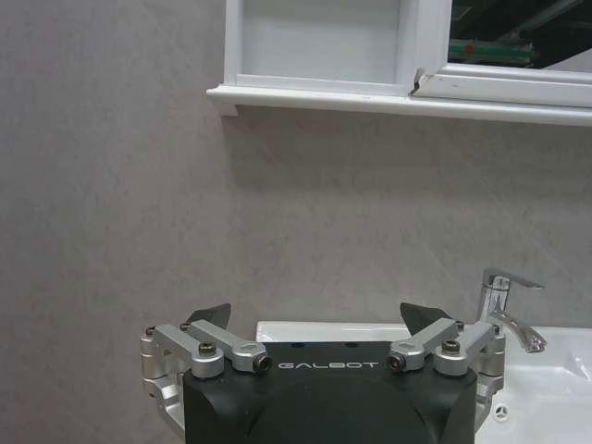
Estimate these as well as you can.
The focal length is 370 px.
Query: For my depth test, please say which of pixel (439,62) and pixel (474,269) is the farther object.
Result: pixel (474,269)
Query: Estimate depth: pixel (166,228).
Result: 643 millimeters
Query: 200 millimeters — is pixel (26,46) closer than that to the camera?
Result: no
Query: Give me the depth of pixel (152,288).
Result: 655 millimeters
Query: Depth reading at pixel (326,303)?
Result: 666 millimeters
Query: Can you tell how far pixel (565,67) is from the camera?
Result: 582 millimeters
